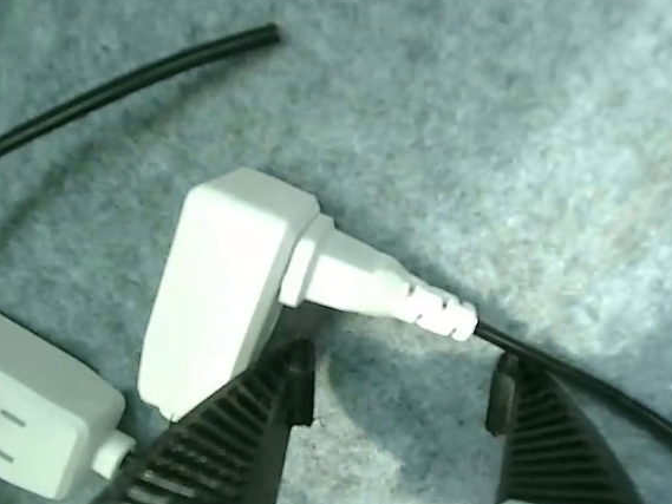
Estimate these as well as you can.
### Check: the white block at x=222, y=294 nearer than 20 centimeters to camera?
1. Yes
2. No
1.

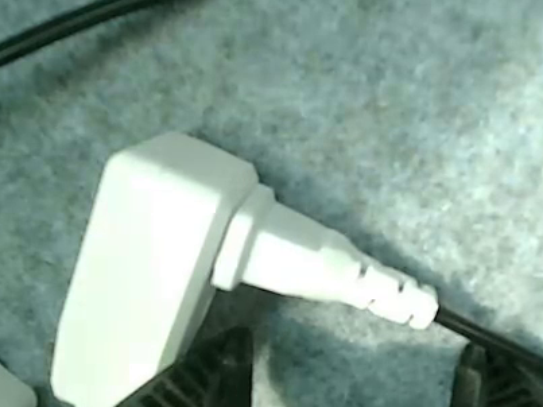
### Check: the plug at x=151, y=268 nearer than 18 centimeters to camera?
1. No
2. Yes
2.

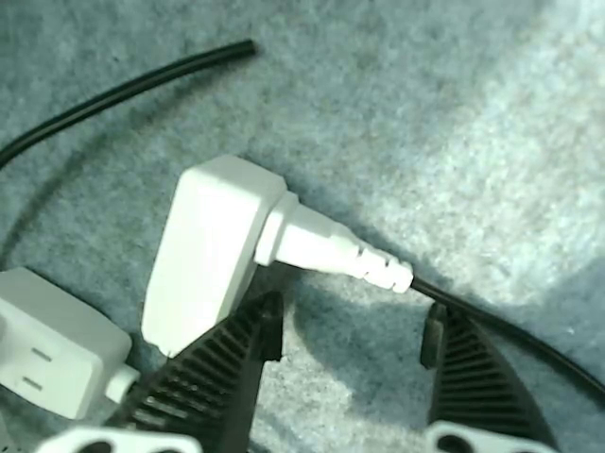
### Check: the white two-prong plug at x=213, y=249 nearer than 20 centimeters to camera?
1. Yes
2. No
1.

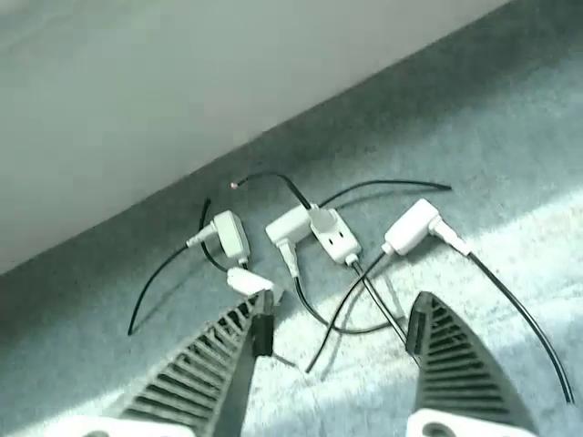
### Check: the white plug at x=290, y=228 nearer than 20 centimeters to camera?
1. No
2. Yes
1.

